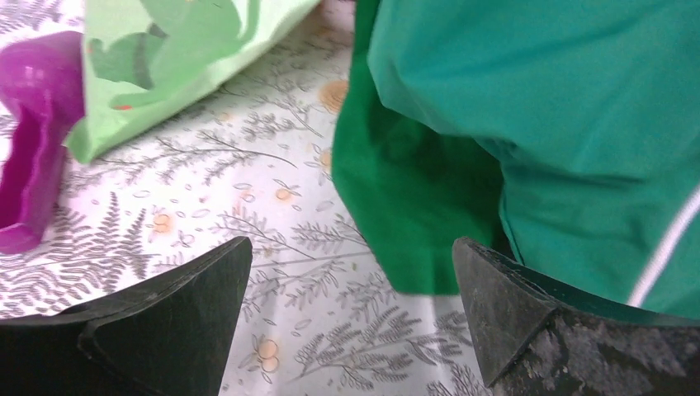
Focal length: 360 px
I need to know whether the purple scoop seen at (40, 61) is less than 0.2 m from the hand's fingertips. Answer yes or no. no
